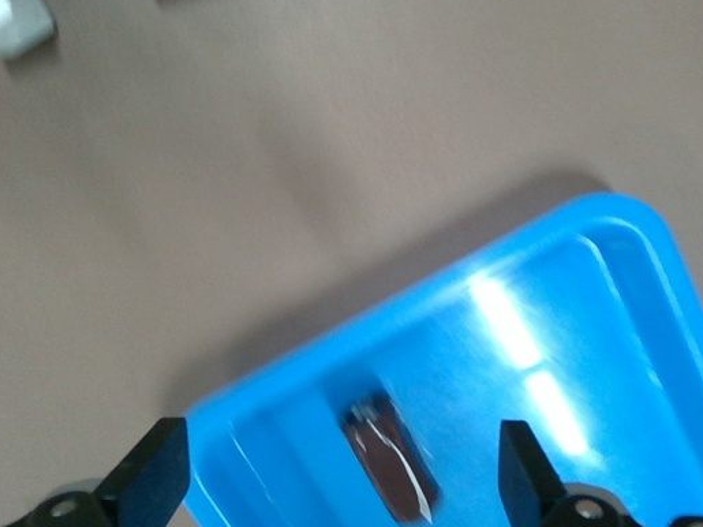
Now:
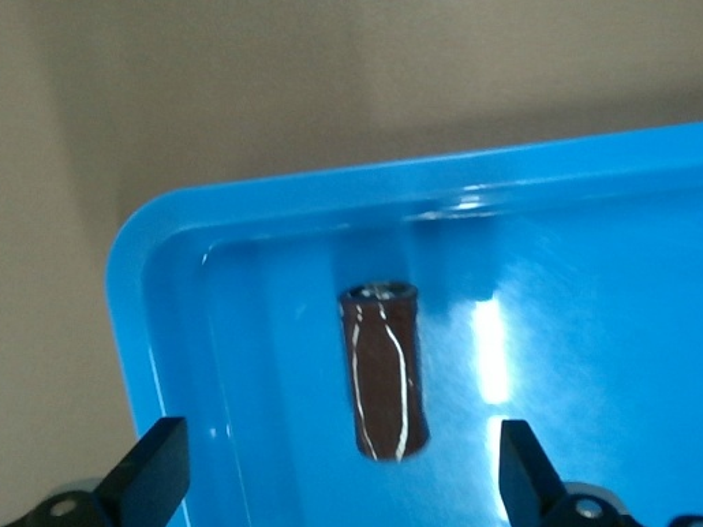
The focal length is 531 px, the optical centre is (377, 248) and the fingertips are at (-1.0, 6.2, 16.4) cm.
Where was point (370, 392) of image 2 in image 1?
[387, 482]
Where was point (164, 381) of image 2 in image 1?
[236, 526]
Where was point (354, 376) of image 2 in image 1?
[371, 475]
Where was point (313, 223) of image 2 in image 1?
[302, 382]
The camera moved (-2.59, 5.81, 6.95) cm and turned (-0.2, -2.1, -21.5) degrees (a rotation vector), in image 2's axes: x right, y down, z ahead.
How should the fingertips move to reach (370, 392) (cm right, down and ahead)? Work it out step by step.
Same point in image 1: (387, 482)
Lens distortion: small
Without the rotation = (387, 482) rotated by (0.2, 2.1, 21.5) degrees = (320, 470)
Parallax in y = 470 - 392 = 78 px
Pixels from centre = 470 - 248 = 222 px
Depth = (focal length * move down - pixels from centre * move ahead) / parallax = (531 * 5.81 - 222 * 6.95) / 78 = (3085.11 - 1542.9) / 78 = 1542.21 / 78 = 19.8 cm
Right of the camera = (x - centre x) * depth / focal length = (370 - 377) * 19.8 / 531 = -0.3 cm
Down from the camera = (y - centre y) * depth / focal length = (392 - 248) * 19.8 / 531 = 5.4 cm
From the fingertips = (right, down, depth) - fingertips = (-0.3, 5.4, 19.8) - (-1.0, 6.2, 16.4) = (0.7, -0.8, 3.4) cm
Between the fingers? no
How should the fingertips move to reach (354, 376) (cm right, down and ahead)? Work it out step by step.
Same point in image 1: (371, 475)
Lens distortion: small
Without the rotation = (371, 475) rotated by (0.2, 2.1, 21.5) degrees = (308, 458)
Parallax in y = 458 - 376 = 82 px
Pixels from centre = 458 - 248 = 210 px
Depth = (focal length * move down - pixels from centre * move ahead) / parallax = (531 * 5.81 - 210 * 6.95) / 82 = (3085.11 - 1459.5) / 82 = 1625.61 / 82 = 19.8 cm
Right of the camera = (x - centre x) * depth / focal length = (354 - 377) * 19.8 / 531 = -0.9 cm
Down from the camera = (y - centre y) * depth / focal length = (376 - 248) * 19.8 / 531 = 4.8 cm
From the fingertips = (right, down, depth) - fingertips = (-0.9, 4.8, 19.8) - (-1.0, 6.2, 16.4) = (0.1, -1.4, 3.4) cm
Between the fingers? no
